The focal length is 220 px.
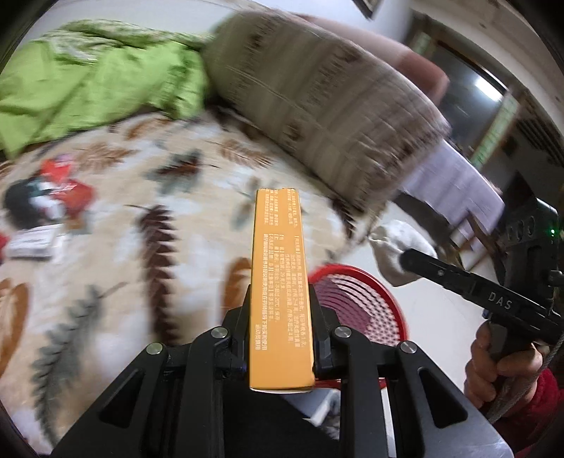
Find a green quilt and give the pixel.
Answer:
(88, 81)

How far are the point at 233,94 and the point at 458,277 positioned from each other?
72.7cm

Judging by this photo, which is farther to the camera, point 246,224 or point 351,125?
point 351,125

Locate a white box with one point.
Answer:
(32,243)

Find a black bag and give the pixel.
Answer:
(23, 203)

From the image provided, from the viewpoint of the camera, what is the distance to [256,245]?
94 mm

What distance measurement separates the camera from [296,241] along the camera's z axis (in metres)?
0.10

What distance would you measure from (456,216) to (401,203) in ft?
1.88

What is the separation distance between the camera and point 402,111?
0.34 m

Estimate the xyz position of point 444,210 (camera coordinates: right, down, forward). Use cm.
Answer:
(144.0, -21.6, 150.9)

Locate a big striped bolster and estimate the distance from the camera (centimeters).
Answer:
(324, 95), 42.3 centimeters

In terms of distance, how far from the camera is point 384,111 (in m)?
0.36

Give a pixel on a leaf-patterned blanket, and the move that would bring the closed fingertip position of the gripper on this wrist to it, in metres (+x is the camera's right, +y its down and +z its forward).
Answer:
(123, 282), offset (-0.182, 0.020, 0.068)

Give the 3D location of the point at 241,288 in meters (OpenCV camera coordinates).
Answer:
(-0.049, 0.066, 0.262)

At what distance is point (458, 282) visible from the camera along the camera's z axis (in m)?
0.12

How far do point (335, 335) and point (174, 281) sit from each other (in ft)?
0.70

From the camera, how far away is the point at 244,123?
65.9cm

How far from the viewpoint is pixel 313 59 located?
394mm

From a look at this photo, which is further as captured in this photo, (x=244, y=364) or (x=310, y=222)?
(x=310, y=222)

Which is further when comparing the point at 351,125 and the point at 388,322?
the point at 351,125

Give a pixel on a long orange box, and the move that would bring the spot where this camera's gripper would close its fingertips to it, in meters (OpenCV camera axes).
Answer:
[279, 268], offset (-0.001, -0.021, -0.042)

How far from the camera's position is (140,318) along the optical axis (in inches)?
7.21

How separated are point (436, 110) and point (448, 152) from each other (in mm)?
1433
